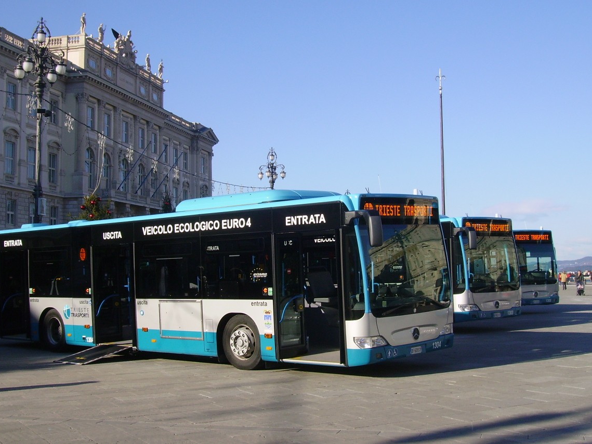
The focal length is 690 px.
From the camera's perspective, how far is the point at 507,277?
1827 centimetres

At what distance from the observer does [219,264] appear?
11.9m

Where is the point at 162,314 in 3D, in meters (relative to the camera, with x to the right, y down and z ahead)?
(-2.50, 1.73, 12.80)

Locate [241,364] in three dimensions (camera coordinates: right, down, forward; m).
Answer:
(-0.92, 2.39, 11.56)

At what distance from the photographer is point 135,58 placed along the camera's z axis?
204 feet

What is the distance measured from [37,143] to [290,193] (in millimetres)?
12604

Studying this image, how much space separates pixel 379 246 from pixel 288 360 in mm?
2448

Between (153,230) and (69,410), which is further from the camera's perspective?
(153,230)

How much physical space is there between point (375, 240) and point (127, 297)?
6929 millimetres

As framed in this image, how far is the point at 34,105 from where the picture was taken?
45946mm

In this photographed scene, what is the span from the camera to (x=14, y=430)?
23.6 feet

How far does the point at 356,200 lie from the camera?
10.3 meters

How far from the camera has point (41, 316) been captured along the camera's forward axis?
612 inches

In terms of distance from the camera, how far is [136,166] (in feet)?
200

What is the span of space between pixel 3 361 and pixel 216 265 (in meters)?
5.17

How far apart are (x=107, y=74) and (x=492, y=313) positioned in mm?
47069

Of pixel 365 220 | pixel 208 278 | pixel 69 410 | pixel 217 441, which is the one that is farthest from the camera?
pixel 208 278

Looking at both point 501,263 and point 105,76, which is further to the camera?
point 105,76

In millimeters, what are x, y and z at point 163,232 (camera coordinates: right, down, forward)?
(-2496, 191, 12904)

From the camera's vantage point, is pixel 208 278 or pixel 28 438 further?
pixel 208 278

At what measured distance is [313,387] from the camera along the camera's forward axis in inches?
384

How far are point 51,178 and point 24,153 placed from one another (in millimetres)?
4868

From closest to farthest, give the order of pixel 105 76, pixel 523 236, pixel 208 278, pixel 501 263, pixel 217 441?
pixel 217 441 < pixel 208 278 < pixel 501 263 < pixel 523 236 < pixel 105 76
